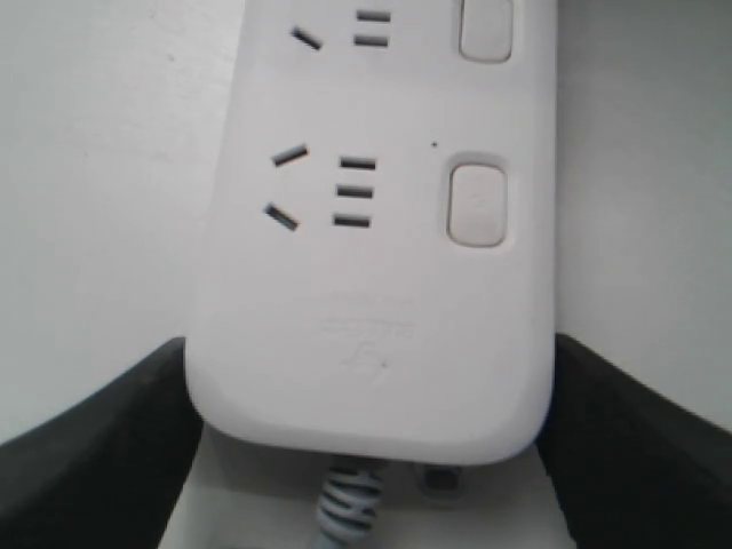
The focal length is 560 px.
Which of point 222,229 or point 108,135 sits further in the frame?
point 108,135

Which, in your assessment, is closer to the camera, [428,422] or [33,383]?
[428,422]

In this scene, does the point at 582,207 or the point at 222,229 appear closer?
the point at 222,229

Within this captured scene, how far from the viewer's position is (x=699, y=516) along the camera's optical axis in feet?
0.223

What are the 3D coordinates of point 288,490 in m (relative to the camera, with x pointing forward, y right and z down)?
(0.126, -0.017, 0.054)

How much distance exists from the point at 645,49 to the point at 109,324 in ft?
0.523

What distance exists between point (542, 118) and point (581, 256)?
1.53 inches

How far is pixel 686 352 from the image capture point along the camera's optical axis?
5.32 inches

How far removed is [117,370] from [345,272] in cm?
6.3

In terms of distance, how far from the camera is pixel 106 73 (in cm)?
15.7

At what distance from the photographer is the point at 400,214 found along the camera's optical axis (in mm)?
117

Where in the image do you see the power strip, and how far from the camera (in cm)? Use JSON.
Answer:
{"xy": [378, 286], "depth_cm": 11.2}

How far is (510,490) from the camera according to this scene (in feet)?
0.414

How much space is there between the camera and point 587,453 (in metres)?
0.099

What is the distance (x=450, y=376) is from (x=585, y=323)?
4.9 centimetres

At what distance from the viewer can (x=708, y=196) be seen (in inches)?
5.75

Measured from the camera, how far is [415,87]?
0.126m

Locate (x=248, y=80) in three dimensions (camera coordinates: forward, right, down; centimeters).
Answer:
(13.0, -2.6, -3.9)
